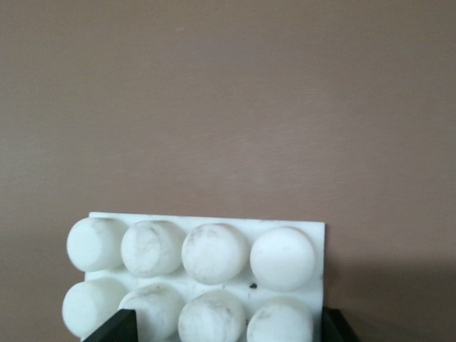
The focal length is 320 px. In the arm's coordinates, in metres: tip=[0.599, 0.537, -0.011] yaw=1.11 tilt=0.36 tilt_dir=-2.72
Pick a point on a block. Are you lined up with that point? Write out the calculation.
Block: pixel (223, 292)
Going straight down, the gripper lands at: (231, 314)
Offset right in the image ≈ 0.002 m
Offset up in the image ≈ 0.014 m
Image right, in the arm's axes = (cos(yaw), sin(yaw)) = (cos(1.11), sin(1.11)) = (0.445, 0.896)
Image up, in the arm's axes = (-sin(yaw), cos(yaw)) = (-0.896, 0.445)
Move = offset right * image right + offset up * image up = 0.002 * (0.445, 0.896) + 0.014 * (-0.896, 0.445) = (-0.012, 0.008) m
Goal = tip + move = (0.599, 0.537) + (-0.012, 0.008) = (0.587, 0.545) m
Distance to move = sqrt((-0.012)^2 + 0.008^2) = 0.014 m
Lined up (within 0.02 m)? 0.014 < 0.02, so yes
